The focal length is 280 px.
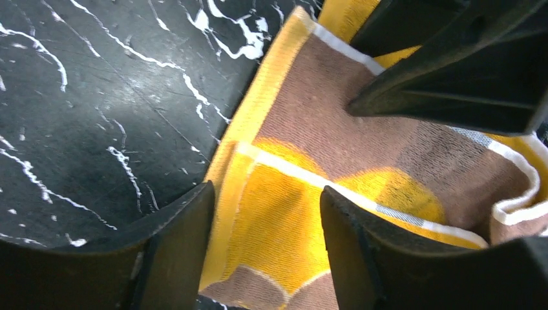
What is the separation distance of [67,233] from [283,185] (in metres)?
0.107

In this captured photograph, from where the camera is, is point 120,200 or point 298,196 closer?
point 120,200

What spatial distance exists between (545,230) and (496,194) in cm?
3.1

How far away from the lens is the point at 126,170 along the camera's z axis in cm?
13.5

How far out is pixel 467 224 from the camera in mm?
197

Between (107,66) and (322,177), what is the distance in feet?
0.413

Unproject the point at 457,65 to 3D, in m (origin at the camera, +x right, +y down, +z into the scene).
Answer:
(0.076, -0.037, 0.111)

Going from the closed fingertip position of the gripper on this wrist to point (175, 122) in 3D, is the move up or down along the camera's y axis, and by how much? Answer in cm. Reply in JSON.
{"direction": "up", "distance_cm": 3.7}

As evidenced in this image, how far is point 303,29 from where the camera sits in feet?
0.491

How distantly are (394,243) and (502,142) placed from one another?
0.163 m

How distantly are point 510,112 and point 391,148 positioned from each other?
2.68 inches

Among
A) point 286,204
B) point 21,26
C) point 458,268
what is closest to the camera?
point 458,268

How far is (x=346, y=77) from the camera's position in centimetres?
16.2

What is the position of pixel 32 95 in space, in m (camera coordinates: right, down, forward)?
(-0.100, -0.026, 0.117)

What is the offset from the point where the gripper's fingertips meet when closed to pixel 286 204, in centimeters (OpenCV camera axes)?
(1.2, 0.8, 1.3)

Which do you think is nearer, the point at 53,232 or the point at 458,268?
the point at 458,268

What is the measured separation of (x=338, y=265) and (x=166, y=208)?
0.071m

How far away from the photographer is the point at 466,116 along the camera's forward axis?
131 mm

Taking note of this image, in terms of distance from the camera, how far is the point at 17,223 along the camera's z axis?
0.119 m

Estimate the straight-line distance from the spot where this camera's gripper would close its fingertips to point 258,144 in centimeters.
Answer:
2.6

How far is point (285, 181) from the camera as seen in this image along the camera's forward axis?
6.28 inches

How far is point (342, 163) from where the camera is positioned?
172 millimetres

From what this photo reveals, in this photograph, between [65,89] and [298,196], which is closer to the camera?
[65,89]

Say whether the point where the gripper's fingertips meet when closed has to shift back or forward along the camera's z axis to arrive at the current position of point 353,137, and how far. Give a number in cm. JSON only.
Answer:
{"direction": "forward", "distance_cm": 2.1}

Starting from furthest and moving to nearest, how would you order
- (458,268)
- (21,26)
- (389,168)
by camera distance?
(389,168) > (21,26) > (458,268)

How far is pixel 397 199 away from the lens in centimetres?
20.0

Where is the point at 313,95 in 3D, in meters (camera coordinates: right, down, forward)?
(0.025, -0.035, 0.158)
